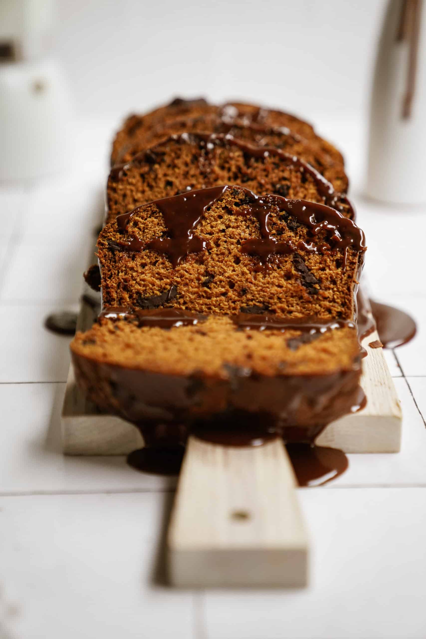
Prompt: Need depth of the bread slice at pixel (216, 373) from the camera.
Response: Approximately 15.4 inches.

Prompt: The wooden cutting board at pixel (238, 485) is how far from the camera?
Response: Approximately 15.1 inches.

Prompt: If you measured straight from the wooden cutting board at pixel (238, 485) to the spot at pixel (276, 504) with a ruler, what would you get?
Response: Approximately 0.7 inches.

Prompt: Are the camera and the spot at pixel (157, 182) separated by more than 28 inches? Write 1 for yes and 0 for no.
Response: 0

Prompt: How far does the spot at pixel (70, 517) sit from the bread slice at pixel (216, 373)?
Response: Approximately 3.1 inches.

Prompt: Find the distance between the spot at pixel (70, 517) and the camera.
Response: Approximately 15.6 inches.

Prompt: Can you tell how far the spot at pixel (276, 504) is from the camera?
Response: Approximately 14.7 inches.

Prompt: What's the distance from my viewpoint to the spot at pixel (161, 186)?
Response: Approximately 20.1 inches.

